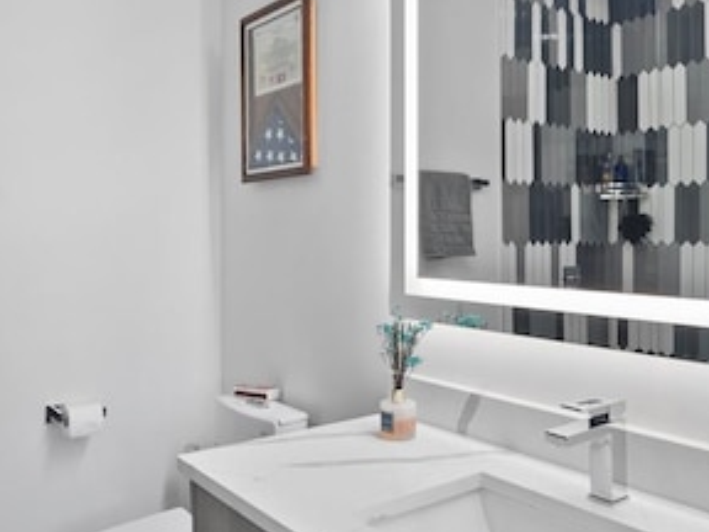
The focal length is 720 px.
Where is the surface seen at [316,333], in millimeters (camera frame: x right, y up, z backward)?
(-106, -185, -1998)

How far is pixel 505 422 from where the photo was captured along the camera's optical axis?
1.43 m

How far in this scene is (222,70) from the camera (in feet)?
8.08

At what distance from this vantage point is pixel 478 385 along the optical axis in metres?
1.54

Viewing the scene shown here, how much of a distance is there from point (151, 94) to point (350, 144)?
0.85 metres

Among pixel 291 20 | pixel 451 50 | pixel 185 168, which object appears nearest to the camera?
pixel 451 50

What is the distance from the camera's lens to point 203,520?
4.41ft

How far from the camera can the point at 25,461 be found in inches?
84.6

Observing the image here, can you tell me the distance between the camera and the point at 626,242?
126 centimetres

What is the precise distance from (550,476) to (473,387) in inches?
12.0

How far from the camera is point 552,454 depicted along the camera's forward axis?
1340 millimetres

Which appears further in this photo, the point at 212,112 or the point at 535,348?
the point at 212,112

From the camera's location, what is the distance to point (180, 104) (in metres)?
2.40

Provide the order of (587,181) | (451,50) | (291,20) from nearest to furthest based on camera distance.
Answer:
1. (587,181)
2. (451,50)
3. (291,20)

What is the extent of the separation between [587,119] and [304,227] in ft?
3.09

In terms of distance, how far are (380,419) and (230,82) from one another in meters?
1.36

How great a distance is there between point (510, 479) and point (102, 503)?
1.53m

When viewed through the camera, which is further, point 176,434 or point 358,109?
point 176,434

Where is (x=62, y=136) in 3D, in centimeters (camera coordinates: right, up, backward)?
(-89, 40, -218)

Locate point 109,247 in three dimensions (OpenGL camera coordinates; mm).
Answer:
(-781, 62, -2284)

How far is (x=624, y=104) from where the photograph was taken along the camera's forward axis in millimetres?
1248

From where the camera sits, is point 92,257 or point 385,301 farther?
point 92,257

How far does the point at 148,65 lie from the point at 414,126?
3.61ft
